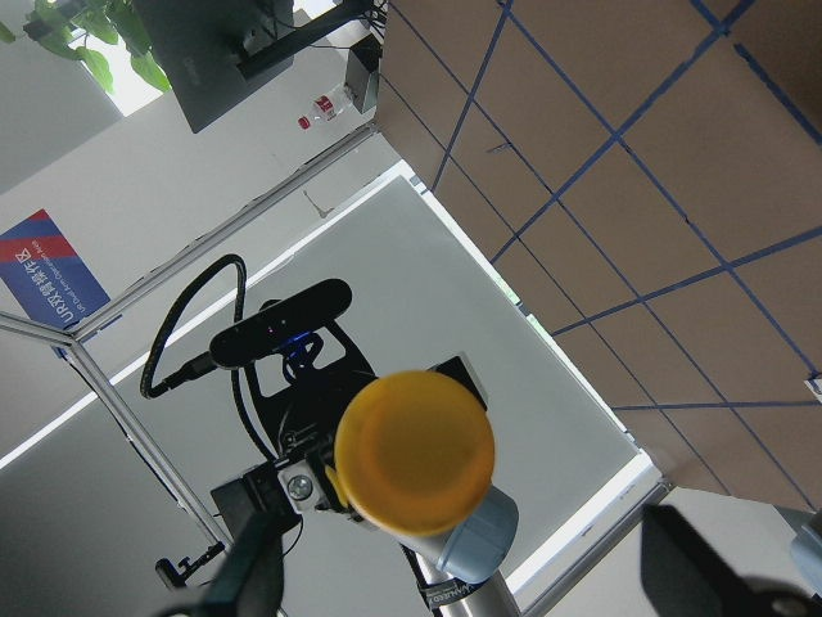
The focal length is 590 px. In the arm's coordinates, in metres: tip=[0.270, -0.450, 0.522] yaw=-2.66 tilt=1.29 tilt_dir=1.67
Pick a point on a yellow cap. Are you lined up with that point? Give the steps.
Yellow cap: at (415, 437)
Going straight down, the gripper lands: right of the image
Gap right in the image ≈ -0.024 m
Gap up in the image ≈ 0.014 m
Image right, in the arm's axes = (cos(yaw), sin(yaw)) = (cos(-2.66), sin(-2.66)) = (-0.886, -0.463)
Image up, in the arm's axes = (-sin(yaw), cos(yaw)) = (0.463, -0.886)
Move = gap right × image right + gap up × image up = -0.024 × (-0.886, -0.463) + 0.014 × (0.463, -0.886) = (0.028, -0.001) m
Goal = tip + move = (0.270, -0.450) + (0.028, -0.001) = (0.298, -0.451) m
Length of the move = √(0.028² + (-0.001)²) = 0.028 m
Lined up (within 0.02 m)? 0.028 ≥ 0.02, so no
